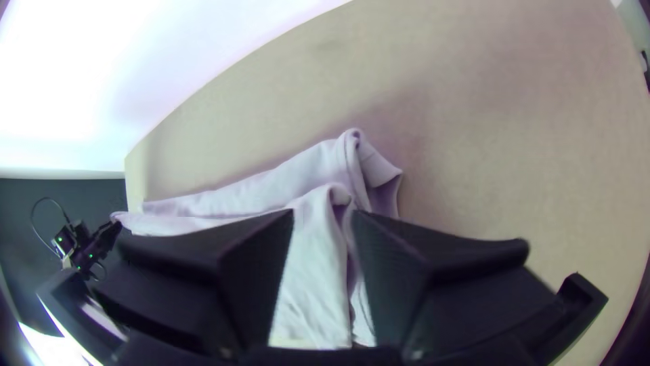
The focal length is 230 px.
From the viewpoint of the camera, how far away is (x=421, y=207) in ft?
0.477

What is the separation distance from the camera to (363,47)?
16.8 centimetres

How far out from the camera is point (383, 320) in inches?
2.62

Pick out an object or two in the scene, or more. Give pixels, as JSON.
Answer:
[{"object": "shirt", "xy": [332, 193]}]

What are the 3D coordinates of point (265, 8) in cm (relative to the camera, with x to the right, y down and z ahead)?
(-6.0, -15.1, 20.1)

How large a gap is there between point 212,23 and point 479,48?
10.06 inches

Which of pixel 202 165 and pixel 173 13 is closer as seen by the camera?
pixel 173 13

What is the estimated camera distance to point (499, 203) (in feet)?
0.382

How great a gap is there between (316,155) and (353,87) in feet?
0.203

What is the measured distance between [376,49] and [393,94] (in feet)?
0.129

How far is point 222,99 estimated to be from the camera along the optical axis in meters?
0.262

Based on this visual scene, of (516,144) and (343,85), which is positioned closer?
(516,144)

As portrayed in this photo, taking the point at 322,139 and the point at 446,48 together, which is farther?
the point at 322,139

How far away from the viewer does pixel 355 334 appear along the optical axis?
0.146m

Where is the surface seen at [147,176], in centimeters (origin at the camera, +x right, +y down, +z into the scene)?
(-42.5, 5.3, 44.1)

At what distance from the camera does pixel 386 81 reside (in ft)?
0.522

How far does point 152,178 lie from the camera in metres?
0.418

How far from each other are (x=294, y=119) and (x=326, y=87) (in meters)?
0.040
